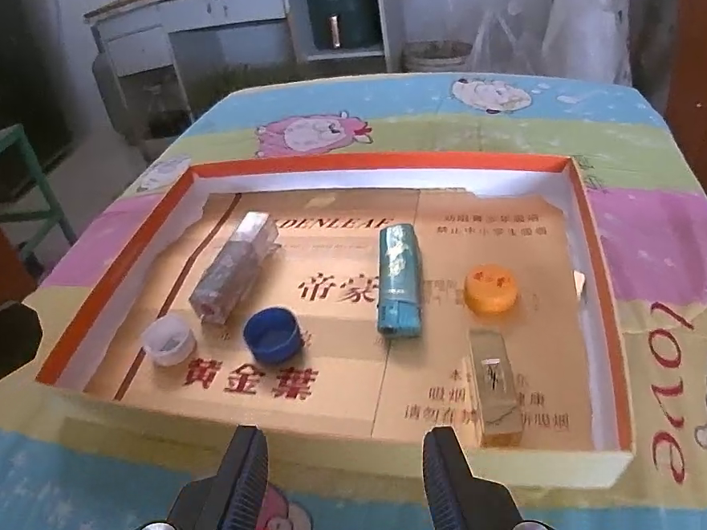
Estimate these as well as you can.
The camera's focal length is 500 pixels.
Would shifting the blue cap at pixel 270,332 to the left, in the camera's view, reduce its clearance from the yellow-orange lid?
no
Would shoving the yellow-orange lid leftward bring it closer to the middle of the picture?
yes
